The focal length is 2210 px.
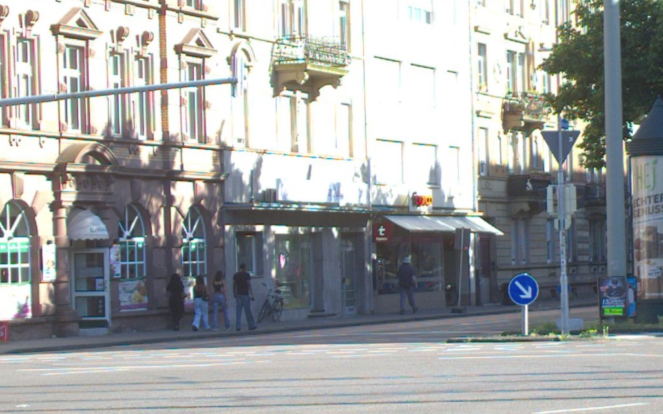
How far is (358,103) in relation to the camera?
73.9 metres

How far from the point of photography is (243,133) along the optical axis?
6598 centimetres

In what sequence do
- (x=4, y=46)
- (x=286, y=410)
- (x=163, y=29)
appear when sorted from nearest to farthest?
1. (x=286, y=410)
2. (x=4, y=46)
3. (x=163, y=29)

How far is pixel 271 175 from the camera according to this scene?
67118 millimetres

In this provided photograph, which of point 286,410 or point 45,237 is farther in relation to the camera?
point 45,237

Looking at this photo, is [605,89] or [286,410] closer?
[286,410]

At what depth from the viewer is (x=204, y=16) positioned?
209 feet

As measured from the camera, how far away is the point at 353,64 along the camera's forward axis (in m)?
70.7

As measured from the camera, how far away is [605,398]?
839 inches

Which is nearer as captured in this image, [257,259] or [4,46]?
[4,46]

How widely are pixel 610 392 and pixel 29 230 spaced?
114 ft

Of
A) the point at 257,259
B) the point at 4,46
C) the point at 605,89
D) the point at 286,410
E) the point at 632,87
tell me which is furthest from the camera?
the point at 257,259

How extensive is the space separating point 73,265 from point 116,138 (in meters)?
3.81

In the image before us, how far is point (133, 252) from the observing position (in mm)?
59594

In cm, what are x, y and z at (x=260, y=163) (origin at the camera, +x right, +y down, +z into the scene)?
(-212, -129, 6676)

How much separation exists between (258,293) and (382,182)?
1191 centimetres

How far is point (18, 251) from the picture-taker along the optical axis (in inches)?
2166

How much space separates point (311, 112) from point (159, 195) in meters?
10.7

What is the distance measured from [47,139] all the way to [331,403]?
34.9m

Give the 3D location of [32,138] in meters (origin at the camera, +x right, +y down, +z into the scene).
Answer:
(-7.43, -1.69, 55.36)

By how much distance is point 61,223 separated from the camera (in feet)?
186

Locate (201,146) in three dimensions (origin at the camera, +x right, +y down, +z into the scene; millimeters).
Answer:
(-3704, -1717, 63356)

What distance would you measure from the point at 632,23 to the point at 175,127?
17.2 meters
